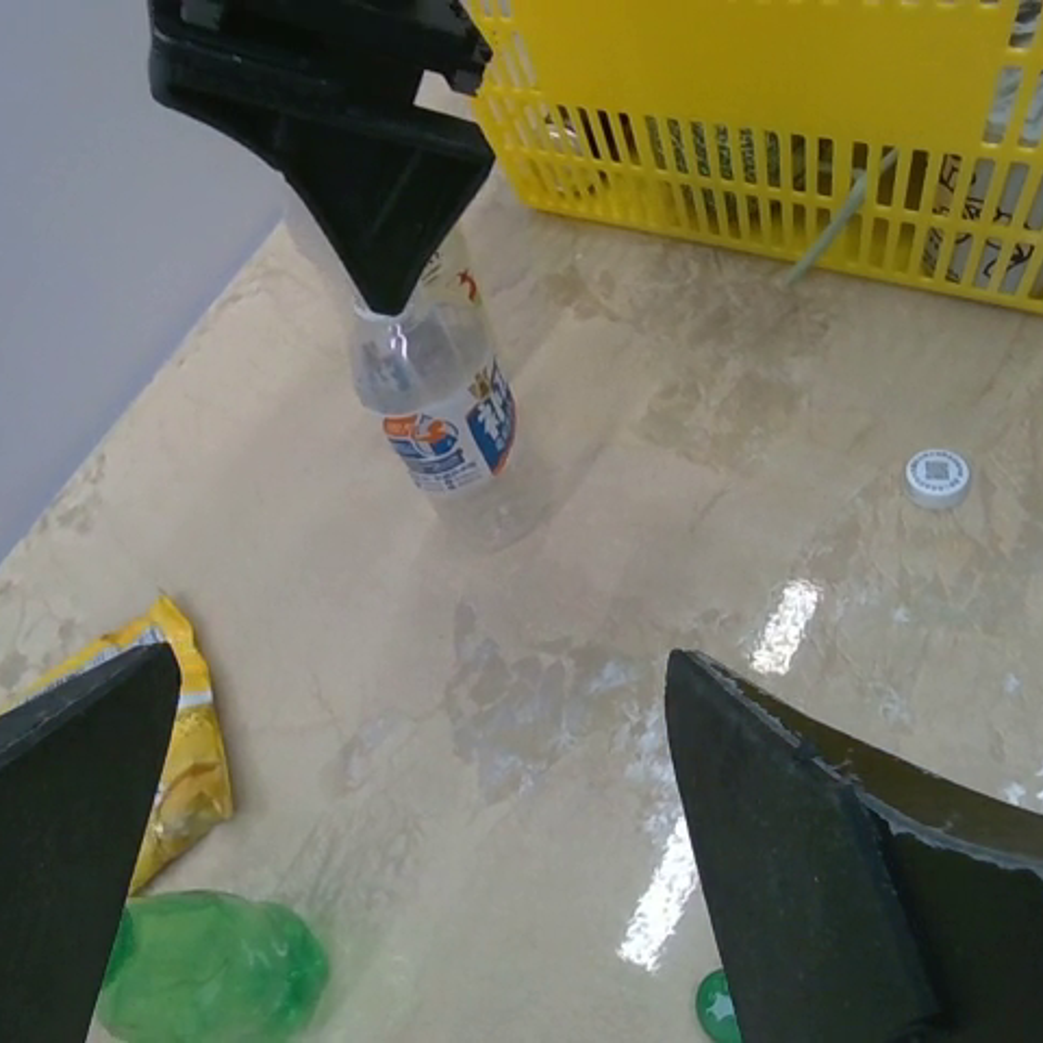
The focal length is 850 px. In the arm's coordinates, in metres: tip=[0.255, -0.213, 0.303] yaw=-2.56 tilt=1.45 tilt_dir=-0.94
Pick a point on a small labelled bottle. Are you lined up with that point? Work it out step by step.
Small labelled bottle: pixel (429, 370)
Spot straight below the gripper: (662, 931)
Error right in the picture ~ -0.054 m
Error up in the picture ~ 0.213 m
Picture right, in the arm's axes = (cos(yaw), sin(yaw)) = (cos(-2.56), sin(-2.56)) = (-0.836, -0.549)
Picture up, in the arm's axes = (-sin(yaw), cos(yaw)) = (0.549, -0.836)
Move = error right * picture right + error up * picture up = -0.054 * (-0.836, -0.549) + 0.213 * (0.549, -0.836) = (0.162, -0.148) m
Goal = tip + move = (0.255, -0.213) + (0.162, -0.148) = (0.417, -0.361) m
Length of the move = sqrt(0.162**2 + (-0.148)**2) = 0.219 m
Lined up (within 0.02 m)? 0.219 >= 0.02, so no
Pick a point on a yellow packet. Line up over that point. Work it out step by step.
Yellow packet: pixel (196, 787)
Spot straight below the gripper: (662, 931)
Error right in the picture ~ -0.231 m
Error up in the picture ~ 0.078 m
Picture right, in the arm's axes = (cos(yaw), sin(yaw)) = (cos(-2.56), sin(-2.56)) = (-0.836, -0.549)
Picture up, in the arm's axes = (-sin(yaw), cos(yaw)) = (0.549, -0.836)
Move = error right * picture right + error up * picture up = -0.231 * (-0.836, -0.549) + 0.078 * (0.549, -0.836) = (0.236, 0.062) m
Goal = tip + move = (0.255, -0.213) + (0.236, 0.062) = (0.491, -0.151) m
Length of the move = sqrt(0.236**2 + 0.062**2) = 0.244 m
Lined up already (within 0.02 m)? 0.244 >= 0.02, so no
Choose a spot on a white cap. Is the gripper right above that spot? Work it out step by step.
White cap: pixel (939, 476)
Spot straight below the gripper: (662, 931)
Error right in the picture ~ 0.171 m
Error up in the picture ~ 0.201 m
Picture right, in the arm's axes = (cos(yaw), sin(yaw)) = (cos(-2.56), sin(-2.56)) = (-0.836, -0.549)
Picture up, in the arm's axes = (-sin(yaw), cos(yaw)) = (0.549, -0.836)
Move = error right * picture right + error up * picture up = 0.171 * (-0.836, -0.549) + 0.201 * (0.549, -0.836) = (-0.033, -0.262) m
Goal = tip + move = (0.255, -0.213) + (-0.033, -0.262) = (0.222, -0.475) m
Length of the move = sqrt((-0.033)**2 + (-0.262)**2) = 0.264 m
Lined up (within 0.02 m)? 0.264 >= 0.02, so no
